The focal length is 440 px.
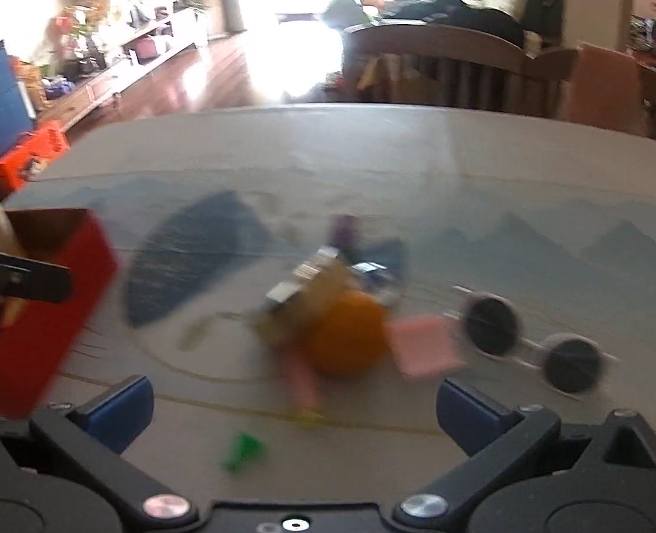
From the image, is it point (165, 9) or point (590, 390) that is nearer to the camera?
point (590, 390)

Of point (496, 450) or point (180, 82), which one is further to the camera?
point (180, 82)

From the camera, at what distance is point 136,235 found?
0.411m

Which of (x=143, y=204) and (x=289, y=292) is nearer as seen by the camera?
(x=289, y=292)

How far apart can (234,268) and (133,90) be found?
369.1 centimetres

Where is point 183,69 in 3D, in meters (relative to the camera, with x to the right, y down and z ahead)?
(-1.311, -1.836, 3.606)

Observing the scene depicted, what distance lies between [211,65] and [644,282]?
4.014 meters

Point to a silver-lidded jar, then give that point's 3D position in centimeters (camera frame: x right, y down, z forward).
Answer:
(307, 289), at (-1.2, 1.3, 25.1)

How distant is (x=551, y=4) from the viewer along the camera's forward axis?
61.11 inches

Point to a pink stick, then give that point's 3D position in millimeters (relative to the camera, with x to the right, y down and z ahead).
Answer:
(304,386), at (-14, 73, 259)

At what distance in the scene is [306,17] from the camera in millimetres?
2943

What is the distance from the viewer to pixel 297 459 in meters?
0.237

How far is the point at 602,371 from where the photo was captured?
0.232 meters

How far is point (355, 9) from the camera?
223.9 centimetres

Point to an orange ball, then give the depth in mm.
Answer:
(348, 342), 249 mm

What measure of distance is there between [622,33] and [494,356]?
2156mm

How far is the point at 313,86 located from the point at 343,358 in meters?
2.949

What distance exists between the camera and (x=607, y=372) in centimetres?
26.1

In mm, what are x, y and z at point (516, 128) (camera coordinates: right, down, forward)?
(258, -186, 535)

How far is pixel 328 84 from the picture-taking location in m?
2.694

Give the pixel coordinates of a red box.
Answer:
(72, 301)
